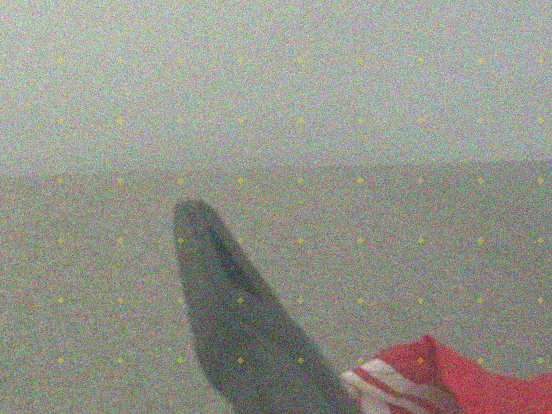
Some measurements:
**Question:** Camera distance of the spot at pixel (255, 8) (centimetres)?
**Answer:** 66.5

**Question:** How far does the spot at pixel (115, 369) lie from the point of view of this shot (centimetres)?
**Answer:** 27.9

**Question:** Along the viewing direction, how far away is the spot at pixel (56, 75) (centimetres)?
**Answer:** 59.6

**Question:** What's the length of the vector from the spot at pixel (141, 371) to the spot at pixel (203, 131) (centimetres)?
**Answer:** 46.1

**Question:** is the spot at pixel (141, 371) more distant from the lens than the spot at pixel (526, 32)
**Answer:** no

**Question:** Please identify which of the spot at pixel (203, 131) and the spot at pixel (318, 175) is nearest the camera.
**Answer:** spot at pixel (318, 175)

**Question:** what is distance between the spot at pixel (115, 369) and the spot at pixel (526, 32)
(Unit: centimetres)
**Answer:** 75.2

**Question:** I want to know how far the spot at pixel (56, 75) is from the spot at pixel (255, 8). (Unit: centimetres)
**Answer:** 23.3

